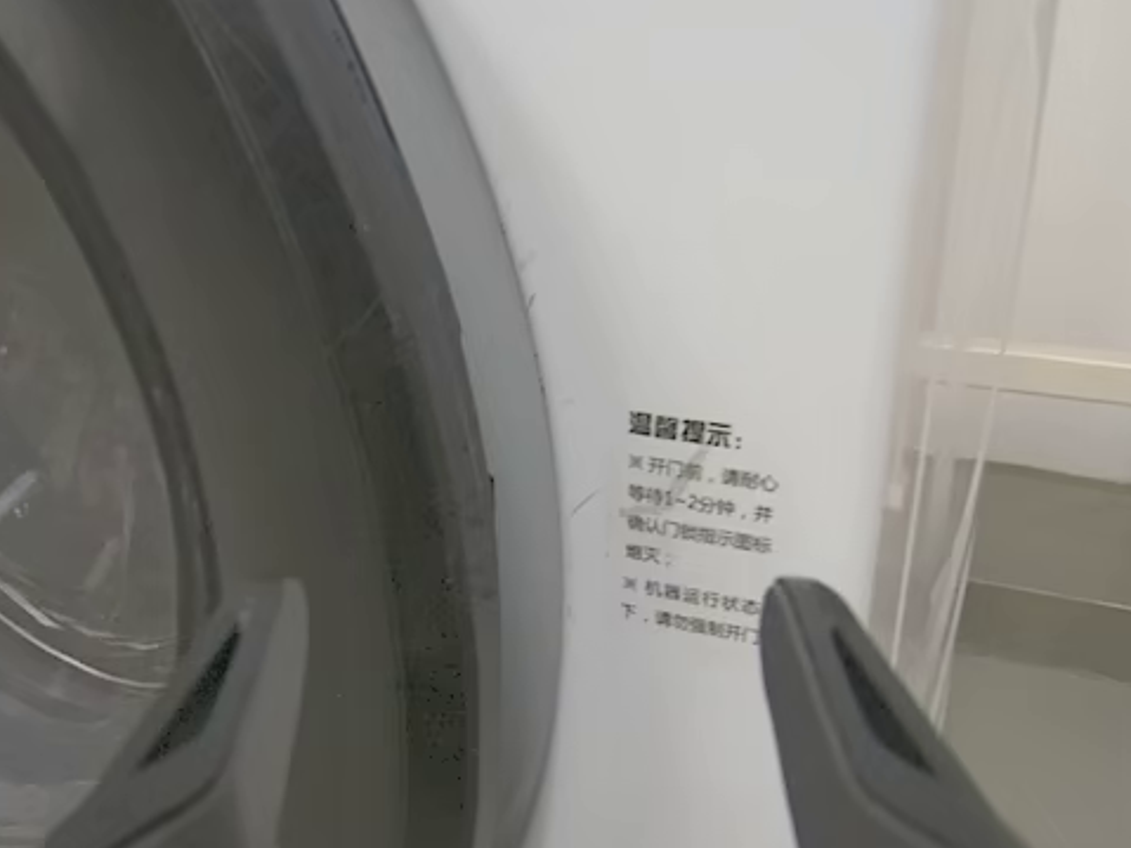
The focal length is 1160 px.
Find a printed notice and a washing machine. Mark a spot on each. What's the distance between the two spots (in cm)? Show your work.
Printed notice: at (702, 492), depth: about 25.0 cm
Washing machine: at (93, 50), depth: about 22.9 cm
Difference in the image plane: about 15.2 cm
Depth difference = 25.0 - 22.9 = 2.1 cm
Total distance = sqrt(difference in the image plane^2 + depth difference^2) = sqrt(15.2^2 + 2.1^2) = 15.3 cm
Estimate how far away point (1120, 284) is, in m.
1.187
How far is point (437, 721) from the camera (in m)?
0.253
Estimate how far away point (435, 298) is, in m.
0.217
